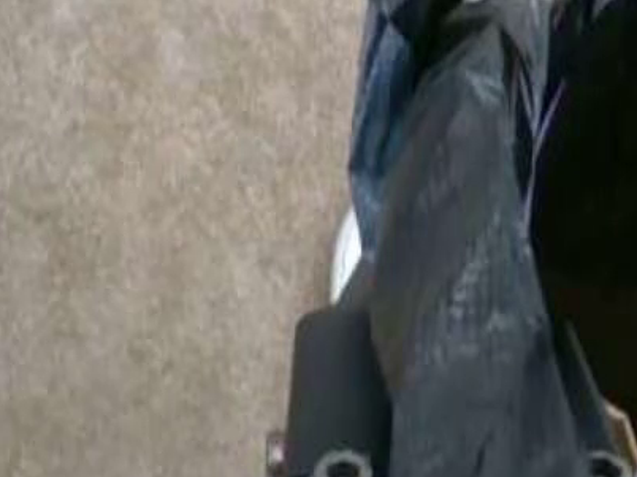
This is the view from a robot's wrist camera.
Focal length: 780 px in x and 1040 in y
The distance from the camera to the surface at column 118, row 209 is 0.531 m.
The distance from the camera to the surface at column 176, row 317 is 0.521 m.
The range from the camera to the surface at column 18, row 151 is 0.517 m.
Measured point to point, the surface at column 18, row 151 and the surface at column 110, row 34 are 0.102 m apart.
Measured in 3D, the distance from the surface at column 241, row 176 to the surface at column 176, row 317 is 0.102 m.
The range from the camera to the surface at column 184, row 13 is 0.610 m.
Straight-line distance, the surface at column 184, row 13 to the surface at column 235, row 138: 0.087 m.
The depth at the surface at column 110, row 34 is 0.577 m.
